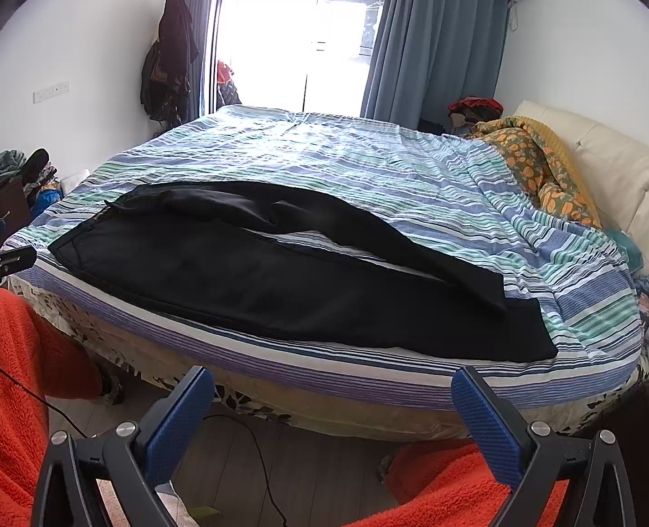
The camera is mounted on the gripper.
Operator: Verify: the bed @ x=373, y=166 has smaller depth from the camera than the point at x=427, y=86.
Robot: yes
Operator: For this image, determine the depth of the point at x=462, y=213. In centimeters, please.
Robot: about 69.4 centimeters
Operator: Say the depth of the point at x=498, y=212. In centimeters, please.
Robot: about 75.7 centimeters
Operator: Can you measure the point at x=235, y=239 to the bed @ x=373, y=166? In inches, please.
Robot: about 25.8 inches
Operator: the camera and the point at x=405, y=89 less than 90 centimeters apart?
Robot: no
